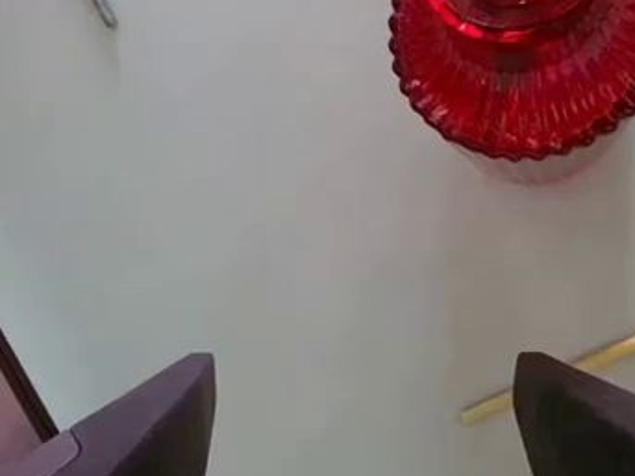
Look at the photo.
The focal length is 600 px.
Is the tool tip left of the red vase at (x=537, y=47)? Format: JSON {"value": true}
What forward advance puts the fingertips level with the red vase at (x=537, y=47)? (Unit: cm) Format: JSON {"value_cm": 1.0}
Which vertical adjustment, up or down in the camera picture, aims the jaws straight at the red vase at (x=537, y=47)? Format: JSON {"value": "up"}
